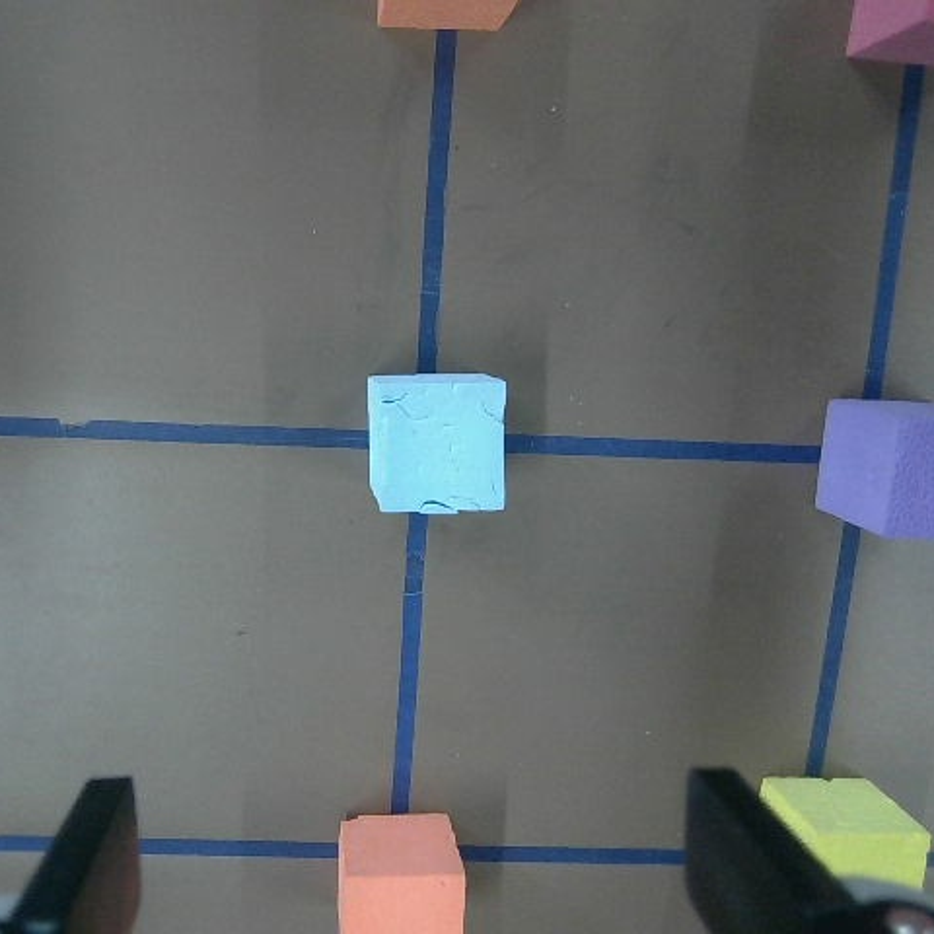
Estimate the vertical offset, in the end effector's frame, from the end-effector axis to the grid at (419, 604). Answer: Down by 0.053 m
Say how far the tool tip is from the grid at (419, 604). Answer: Approx. 0.333 m
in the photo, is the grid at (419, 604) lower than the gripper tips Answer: No
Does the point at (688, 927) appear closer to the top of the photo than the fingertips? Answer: No
